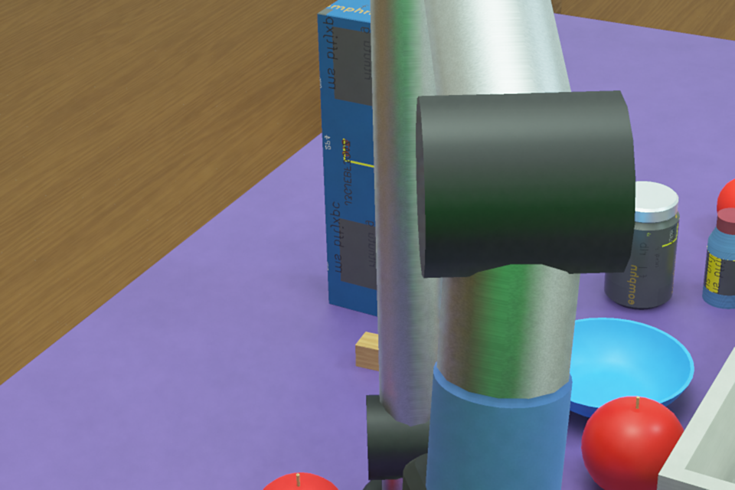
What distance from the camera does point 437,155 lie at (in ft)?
1.551

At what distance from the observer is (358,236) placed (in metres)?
1.377

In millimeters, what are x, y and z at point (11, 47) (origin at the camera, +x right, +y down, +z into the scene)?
(-905, -502, 3741)

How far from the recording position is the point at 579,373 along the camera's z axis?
131.3cm

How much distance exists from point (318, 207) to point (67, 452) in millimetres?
478

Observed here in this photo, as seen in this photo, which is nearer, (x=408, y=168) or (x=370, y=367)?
(x=408, y=168)

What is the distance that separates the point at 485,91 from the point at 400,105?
48.4cm

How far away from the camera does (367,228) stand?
136.8 cm

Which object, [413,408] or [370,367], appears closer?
[413,408]

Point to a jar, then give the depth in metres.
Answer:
(648, 251), 1.374 metres

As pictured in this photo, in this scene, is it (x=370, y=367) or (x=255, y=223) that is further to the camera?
(x=255, y=223)

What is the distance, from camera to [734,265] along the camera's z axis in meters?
1.386

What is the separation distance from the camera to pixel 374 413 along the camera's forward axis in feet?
3.506

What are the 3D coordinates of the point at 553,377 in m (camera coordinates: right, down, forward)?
(0.065, 0.046, 0.510)

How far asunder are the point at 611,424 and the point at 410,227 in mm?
251

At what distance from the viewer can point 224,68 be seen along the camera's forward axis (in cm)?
359.0

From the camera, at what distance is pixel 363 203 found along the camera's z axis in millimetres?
1357

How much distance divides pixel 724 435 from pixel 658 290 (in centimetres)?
30.8
